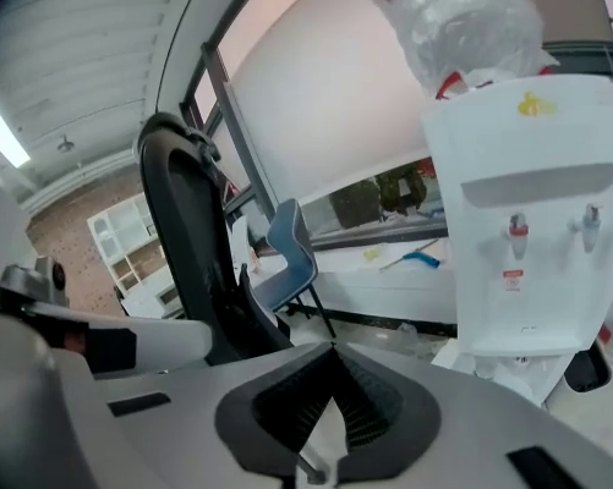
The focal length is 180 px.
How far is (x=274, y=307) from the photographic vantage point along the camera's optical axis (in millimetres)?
837

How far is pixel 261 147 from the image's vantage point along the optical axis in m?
1.435

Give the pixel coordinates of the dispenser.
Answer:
[537, 231]

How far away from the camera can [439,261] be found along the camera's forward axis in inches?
23.83

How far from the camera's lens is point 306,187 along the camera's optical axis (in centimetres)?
133.0

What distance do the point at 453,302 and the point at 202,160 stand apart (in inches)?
37.29

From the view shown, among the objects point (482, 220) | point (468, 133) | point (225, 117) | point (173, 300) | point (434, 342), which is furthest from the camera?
point (173, 300)

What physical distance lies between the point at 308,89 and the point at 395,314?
1.373 meters

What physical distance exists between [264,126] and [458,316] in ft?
5.255

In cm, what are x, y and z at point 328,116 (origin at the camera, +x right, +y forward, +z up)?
(10.6, 96.1, 74.7)

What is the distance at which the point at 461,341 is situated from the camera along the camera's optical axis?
262 mm

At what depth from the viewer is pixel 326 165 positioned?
3.726ft

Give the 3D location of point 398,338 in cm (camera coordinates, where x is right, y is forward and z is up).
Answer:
(45.6, 79.4, -48.0)

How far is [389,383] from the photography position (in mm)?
56

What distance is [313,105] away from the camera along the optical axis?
0.982 m

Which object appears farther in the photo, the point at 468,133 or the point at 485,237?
the point at 485,237

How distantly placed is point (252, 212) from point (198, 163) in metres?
1.779

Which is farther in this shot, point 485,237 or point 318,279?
point 318,279
